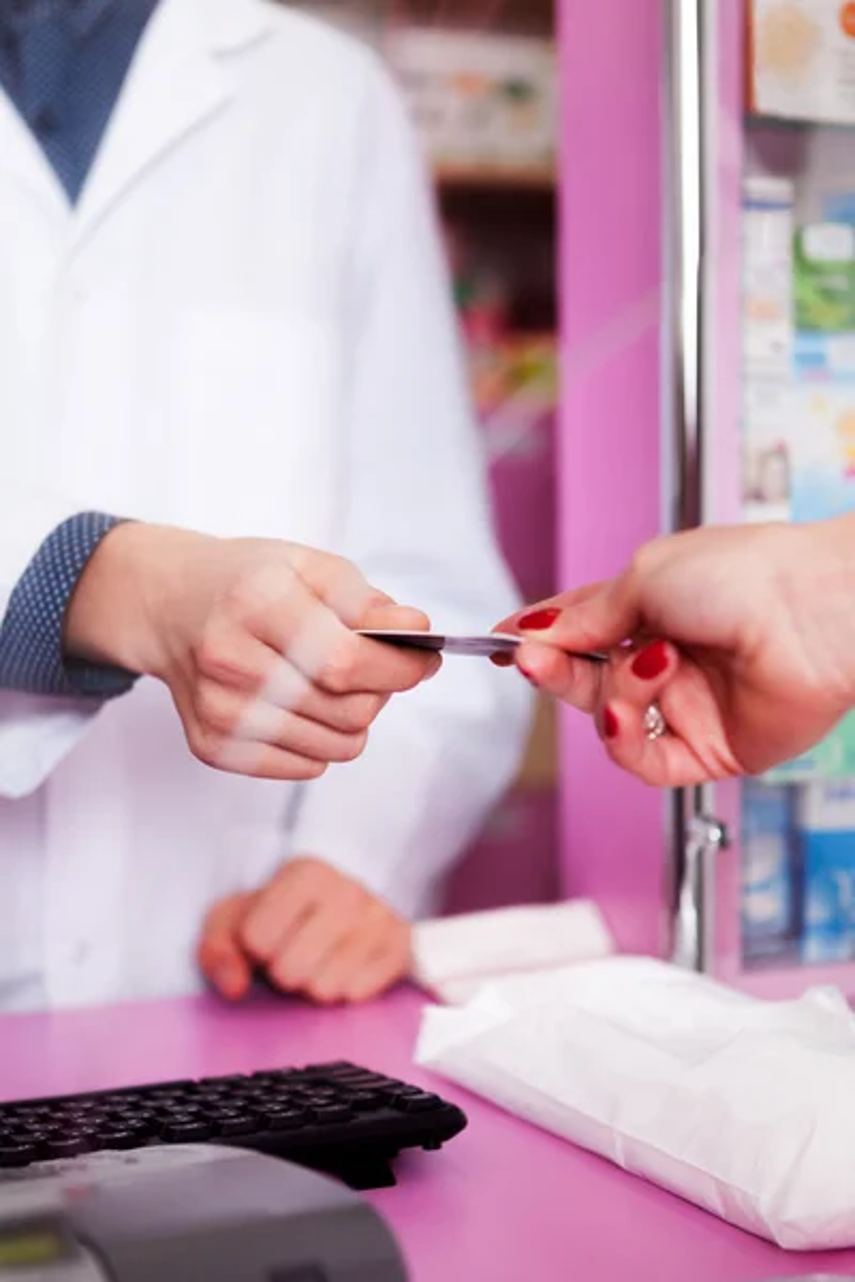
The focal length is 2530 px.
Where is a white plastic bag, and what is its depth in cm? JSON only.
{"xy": [505, 945], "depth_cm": 109.7}
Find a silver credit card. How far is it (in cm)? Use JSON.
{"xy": [458, 644], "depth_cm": 83.4}
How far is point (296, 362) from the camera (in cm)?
109.5
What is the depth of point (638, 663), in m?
0.89
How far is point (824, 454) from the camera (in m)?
1.08
